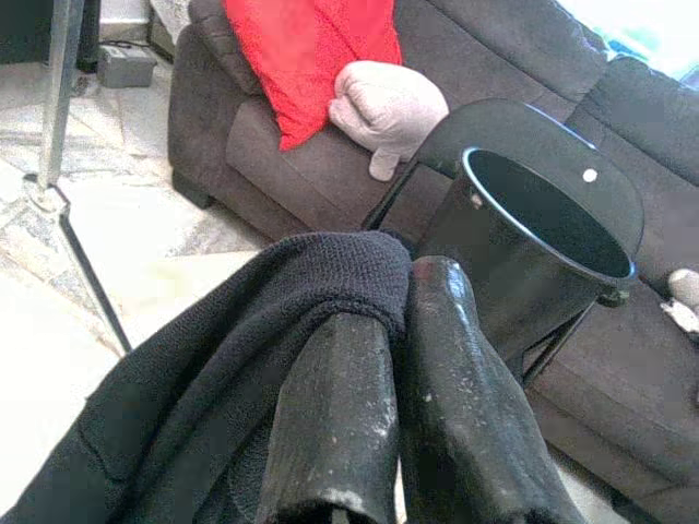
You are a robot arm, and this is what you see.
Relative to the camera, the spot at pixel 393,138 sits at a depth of 966 millimeters.
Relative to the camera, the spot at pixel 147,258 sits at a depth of 1061 millimeters.
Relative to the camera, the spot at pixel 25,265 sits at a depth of 918 millimeters.
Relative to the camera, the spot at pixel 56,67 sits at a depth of 567 millimeters.
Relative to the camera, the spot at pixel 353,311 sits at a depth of 71 millimeters.
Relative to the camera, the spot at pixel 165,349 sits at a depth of 107 millimeters.
